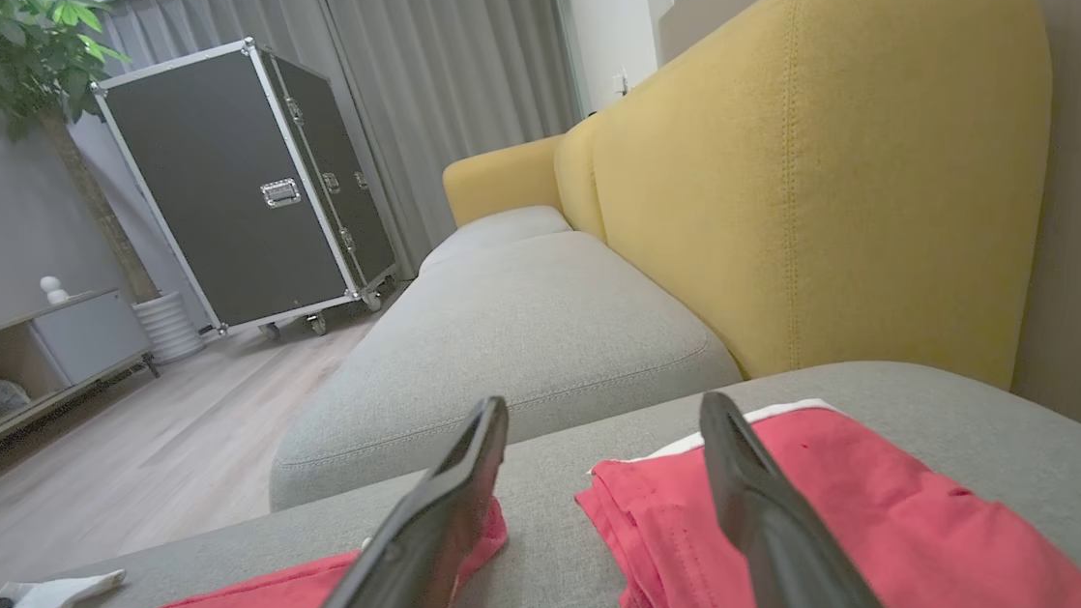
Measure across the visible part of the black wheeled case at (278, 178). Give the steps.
Actual size ≈ 106.0 cm
Edges: (166, 230), (352, 145)
Apparent size = √((352 − 166)² + (230 − 145)²) = 205 px
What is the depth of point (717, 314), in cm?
61.0
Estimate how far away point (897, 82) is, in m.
0.392
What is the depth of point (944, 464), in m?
0.249
